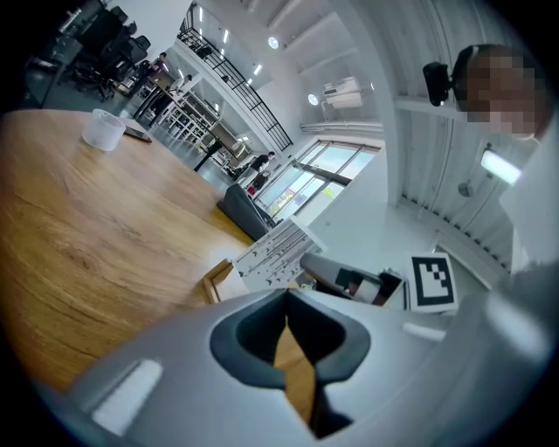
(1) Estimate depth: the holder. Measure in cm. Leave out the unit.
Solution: 21.2
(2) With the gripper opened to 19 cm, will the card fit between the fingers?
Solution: Yep
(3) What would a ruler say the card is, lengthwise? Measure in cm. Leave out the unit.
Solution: 13.7
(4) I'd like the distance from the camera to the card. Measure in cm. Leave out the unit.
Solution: 20.5
